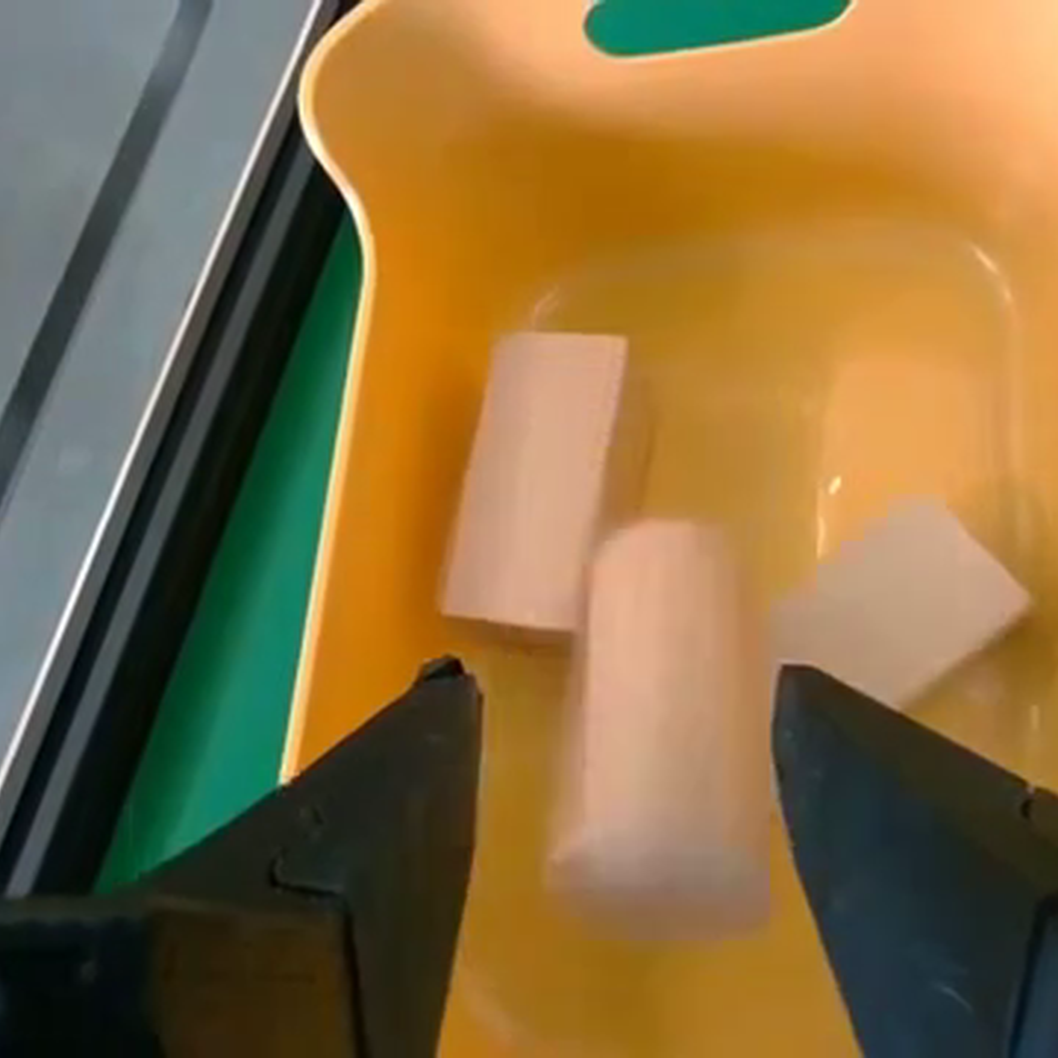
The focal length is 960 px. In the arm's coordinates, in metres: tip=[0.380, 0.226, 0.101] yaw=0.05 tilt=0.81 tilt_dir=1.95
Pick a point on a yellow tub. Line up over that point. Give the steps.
Yellow tub: pixel (909, 221)
Spot straight below the gripper: (708, 772)
Error right in the picture ≈ 0.049 m
Error up in the picture ≈ 0.123 m
Picture right, in the arm's axes = (cos(yaw), sin(yaw)) = (cos(0.05), sin(0.05)) = (0.999, 0.050)
Picture up, in the arm's axes = (-sin(yaw), cos(yaw)) = (-0.050, 0.999)
Move = error right × picture right + error up × picture up = 0.049 × (0.999, 0.050) + 0.123 × (-0.050, 0.999) = (0.043, 0.125) m
Target = tip + move = (0.380, 0.226) + (0.043, 0.125) = (0.423, 0.351) m
Length of the move = √(0.043² + 0.125²) = 0.132 m
Lined up to begin with (within 0.02 m)? 0.132 ≥ 0.02, so no
